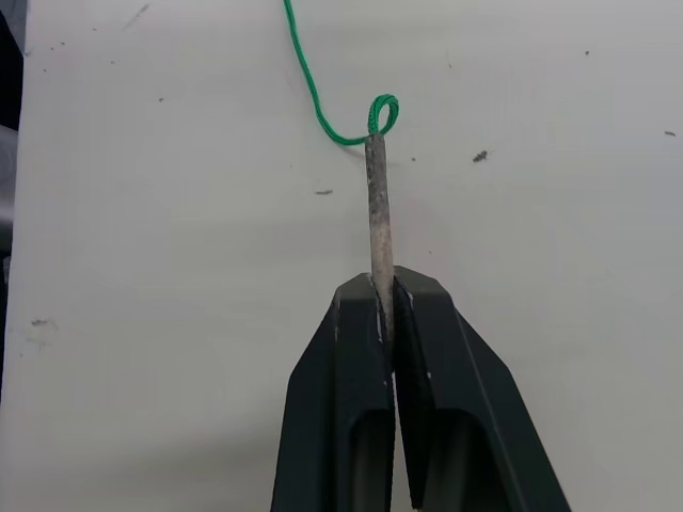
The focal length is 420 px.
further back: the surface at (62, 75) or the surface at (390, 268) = surface at (62, 75)
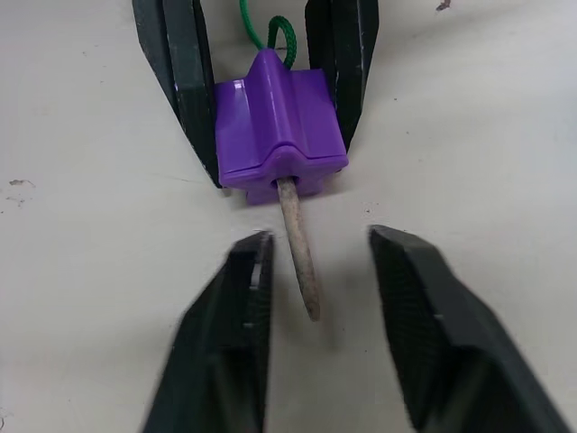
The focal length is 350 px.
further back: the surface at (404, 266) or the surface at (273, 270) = surface at (273, 270)
